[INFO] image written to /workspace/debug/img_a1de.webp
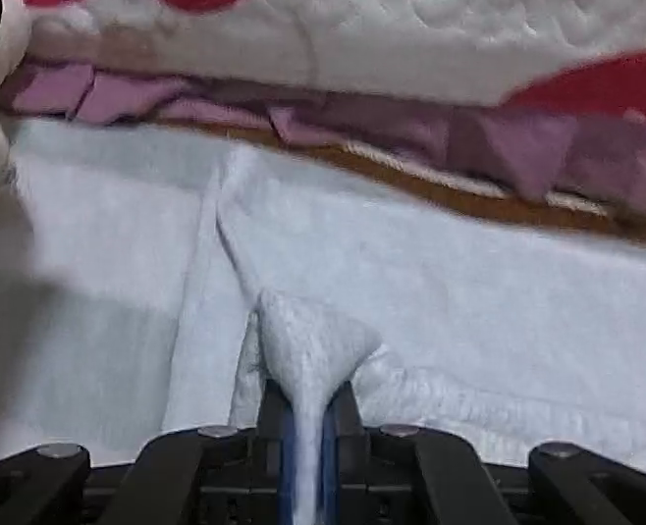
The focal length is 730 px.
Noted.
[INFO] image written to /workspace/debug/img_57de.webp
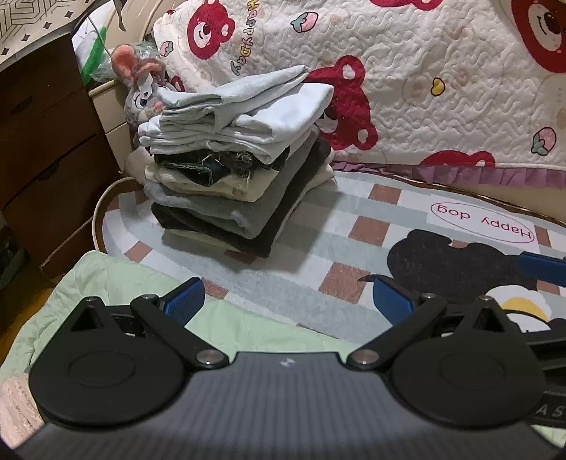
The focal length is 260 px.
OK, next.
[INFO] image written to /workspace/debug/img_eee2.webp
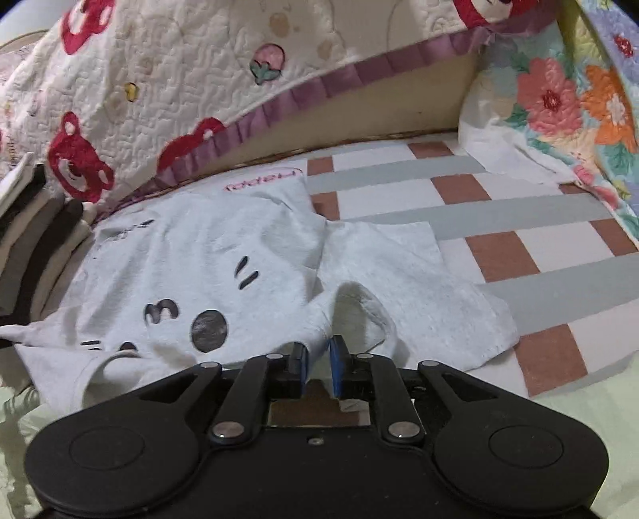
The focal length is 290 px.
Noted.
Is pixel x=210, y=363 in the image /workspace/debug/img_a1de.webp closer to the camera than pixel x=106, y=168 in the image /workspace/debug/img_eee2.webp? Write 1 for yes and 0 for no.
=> 1
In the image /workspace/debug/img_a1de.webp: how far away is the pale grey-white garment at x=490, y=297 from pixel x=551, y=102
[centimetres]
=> Around 9.4 centimeters.
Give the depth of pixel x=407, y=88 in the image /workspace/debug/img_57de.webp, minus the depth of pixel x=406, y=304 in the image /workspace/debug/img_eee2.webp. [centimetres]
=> 23.5 centimeters.
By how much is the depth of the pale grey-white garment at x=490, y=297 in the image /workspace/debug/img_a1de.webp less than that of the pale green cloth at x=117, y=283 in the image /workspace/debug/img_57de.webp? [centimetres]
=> 11.0 centimeters.
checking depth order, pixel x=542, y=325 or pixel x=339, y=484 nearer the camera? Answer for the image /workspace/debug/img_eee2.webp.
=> Pixel x=339, y=484.
